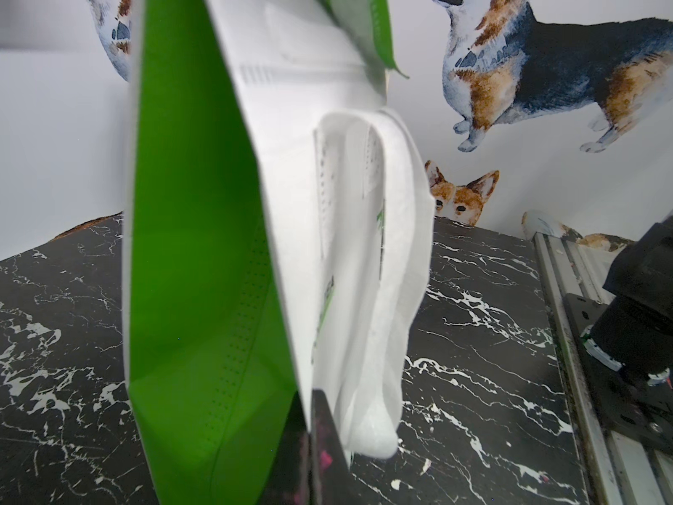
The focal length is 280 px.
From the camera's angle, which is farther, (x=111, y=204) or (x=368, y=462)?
(x=111, y=204)

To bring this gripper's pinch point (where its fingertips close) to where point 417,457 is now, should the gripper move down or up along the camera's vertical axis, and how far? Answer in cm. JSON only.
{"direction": "down", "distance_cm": 11.3}

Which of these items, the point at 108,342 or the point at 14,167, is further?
the point at 14,167

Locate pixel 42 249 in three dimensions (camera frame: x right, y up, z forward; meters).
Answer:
(-0.439, 0.003, 0.380)

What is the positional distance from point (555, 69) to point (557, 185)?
0.192m

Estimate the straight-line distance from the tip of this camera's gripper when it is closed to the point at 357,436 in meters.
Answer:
0.026

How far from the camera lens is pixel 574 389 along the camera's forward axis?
0.329 meters

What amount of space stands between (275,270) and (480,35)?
25.43 inches

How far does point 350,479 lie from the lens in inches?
2.48

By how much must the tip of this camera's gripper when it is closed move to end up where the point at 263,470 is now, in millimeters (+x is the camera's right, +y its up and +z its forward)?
(-21, -35, 19)

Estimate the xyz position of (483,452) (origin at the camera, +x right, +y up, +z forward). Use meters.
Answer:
(0.126, -0.162, 0.261)

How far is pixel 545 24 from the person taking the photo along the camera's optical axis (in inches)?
19.18

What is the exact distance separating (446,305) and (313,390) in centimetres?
36.0

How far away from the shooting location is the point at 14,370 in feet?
0.793

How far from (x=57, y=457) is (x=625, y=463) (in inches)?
18.38

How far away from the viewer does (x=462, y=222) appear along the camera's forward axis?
0.678 meters

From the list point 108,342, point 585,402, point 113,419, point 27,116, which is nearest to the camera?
point 113,419

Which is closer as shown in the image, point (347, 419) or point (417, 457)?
point (347, 419)

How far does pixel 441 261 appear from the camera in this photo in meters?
0.498

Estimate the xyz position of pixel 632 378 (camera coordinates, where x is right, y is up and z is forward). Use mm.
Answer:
(305, -122, 325)

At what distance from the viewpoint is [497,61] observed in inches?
20.89

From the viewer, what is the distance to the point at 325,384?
0.093 meters

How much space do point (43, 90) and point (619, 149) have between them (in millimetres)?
921

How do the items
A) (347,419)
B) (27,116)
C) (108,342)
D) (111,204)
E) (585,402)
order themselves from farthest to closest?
(111,204) → (27,116) → (585,402) → (108,342) → (347,419)

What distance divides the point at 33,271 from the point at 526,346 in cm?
64.5

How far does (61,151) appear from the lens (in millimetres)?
408

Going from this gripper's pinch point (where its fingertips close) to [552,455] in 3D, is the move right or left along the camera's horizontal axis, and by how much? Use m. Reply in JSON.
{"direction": "right", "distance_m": 0.196}
